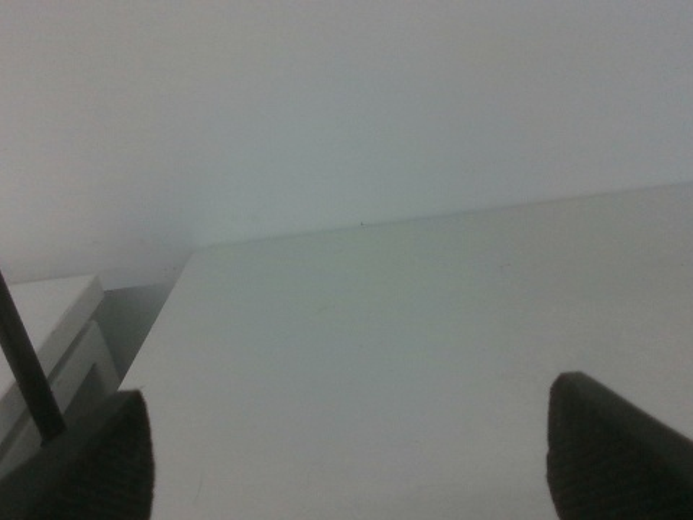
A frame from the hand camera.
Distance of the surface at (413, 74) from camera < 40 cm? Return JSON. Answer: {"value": false}
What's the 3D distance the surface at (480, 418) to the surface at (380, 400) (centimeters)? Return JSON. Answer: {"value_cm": 6.2}
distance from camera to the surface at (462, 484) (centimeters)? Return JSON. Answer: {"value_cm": 33.5}
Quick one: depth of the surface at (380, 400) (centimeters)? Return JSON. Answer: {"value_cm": 40.5}
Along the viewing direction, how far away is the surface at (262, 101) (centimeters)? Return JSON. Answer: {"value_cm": 59.4}
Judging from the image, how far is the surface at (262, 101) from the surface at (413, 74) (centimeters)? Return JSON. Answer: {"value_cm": 13.8}
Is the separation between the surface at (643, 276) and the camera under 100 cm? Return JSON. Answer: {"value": true}
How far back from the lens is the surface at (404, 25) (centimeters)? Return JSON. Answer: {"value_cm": 56.2}
